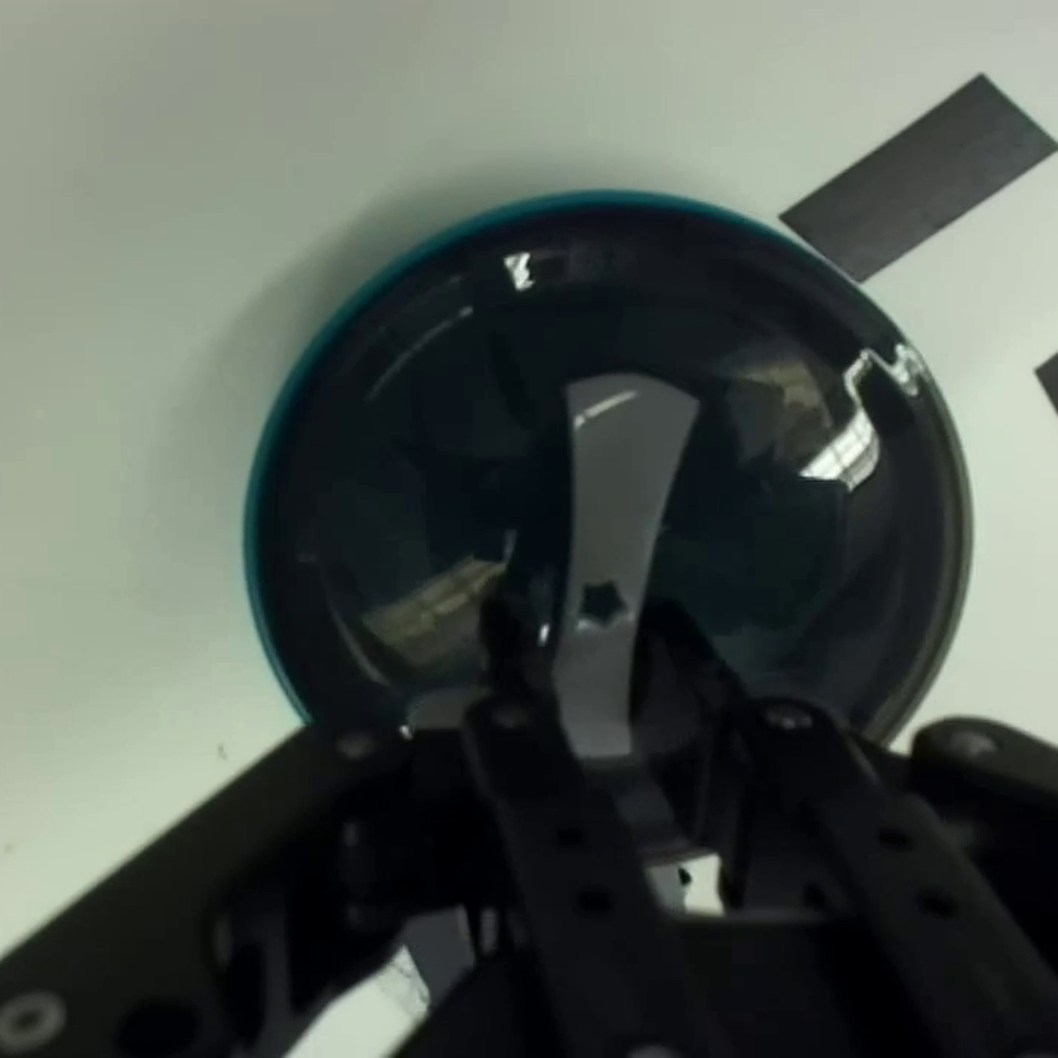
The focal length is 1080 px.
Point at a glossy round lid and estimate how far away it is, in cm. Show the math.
Location: (610, 420)
Edges: (261, 453), (961, 470)
Apparent size = √((961 - 261)² + (470 - 453)²) = 700 px
Physical size ≈ 11.8 cm
Distance = focal length · physical size / apparent size = 1080 · 11.8 / 700 = 18.2 cm
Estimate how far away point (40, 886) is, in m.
0.239
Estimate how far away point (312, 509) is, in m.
0.187
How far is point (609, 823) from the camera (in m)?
0.100
